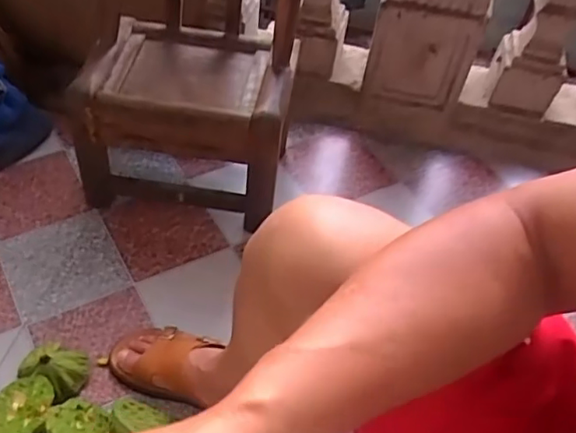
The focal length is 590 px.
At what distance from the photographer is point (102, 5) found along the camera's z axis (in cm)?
121.2

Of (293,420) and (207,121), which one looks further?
(207,121)

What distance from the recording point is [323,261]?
410mm

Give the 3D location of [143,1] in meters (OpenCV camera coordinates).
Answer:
(-0.294, -0.433, 1.205)

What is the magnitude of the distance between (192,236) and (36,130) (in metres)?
0.42

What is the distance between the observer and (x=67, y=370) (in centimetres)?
81.1

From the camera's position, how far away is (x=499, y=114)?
48.91 inches

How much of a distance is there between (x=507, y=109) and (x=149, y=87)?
708 mm

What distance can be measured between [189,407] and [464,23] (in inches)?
30.88

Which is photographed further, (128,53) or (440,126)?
(440,126)

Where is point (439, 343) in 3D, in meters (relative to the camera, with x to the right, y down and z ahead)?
(0.086, 0.073, 0.344)

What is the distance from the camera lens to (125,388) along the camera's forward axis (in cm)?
83.6

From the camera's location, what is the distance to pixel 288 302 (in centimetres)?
43.3

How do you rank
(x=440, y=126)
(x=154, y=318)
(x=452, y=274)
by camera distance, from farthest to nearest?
1. (x=440, y=126)
2. (x=154, y=318)
3. (x=452, y=274)

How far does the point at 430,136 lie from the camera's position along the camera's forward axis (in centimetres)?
127.0

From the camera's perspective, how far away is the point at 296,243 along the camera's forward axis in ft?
1.39

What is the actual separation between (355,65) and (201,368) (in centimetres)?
77.2

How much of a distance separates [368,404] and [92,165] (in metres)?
0.82

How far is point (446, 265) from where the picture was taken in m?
0.36

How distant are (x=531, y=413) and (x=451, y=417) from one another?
51 millimetres

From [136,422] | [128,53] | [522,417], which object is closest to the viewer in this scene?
[522,417]

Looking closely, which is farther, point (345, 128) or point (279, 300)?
point (345, 128)

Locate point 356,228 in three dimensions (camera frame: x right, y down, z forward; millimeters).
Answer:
(49, 10, 443)
